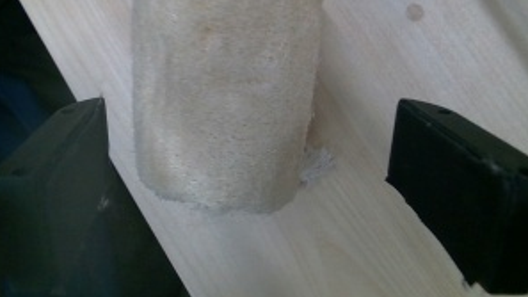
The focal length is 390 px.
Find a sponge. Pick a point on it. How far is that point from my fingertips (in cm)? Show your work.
Where the fingertips would meet: pixel (245, 118), depth ≈ 11.2 cm
Sponge: pixel (226, 82), depth ≈ 11.2 cm
Forward = object depth - fingertip depth = 11.2 - 11.2 = 0.0 cm
Right of the fingertips ≈ -0.5 cm
Down from the fingertips ≈ -1.0 cm
Distance = sqrt(forward^2 + right^2 + down^2) = sqrt(0.0^2 + (-0.5)^2 + (-1.0)^2) = 1.1 cm
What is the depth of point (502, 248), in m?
0.065
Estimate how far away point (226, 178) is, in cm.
11.6
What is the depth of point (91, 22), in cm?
19.3
